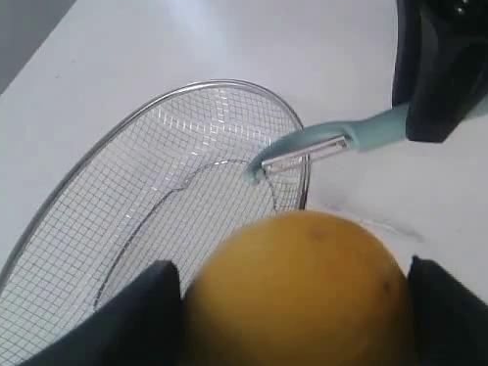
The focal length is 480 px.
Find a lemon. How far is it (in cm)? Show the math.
Position in the image: (298, 320)
Edge pixels: (185, 316), (412, 316)
Size in the image = 412 - 185 = 227 px
True size ≈ 5.0 cm
Depth = focal length * true size / size in the image = 480 * 5.0 / 227 = 10.6 cm
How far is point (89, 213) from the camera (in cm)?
41.5
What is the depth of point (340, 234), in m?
0.111
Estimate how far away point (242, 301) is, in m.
0.100
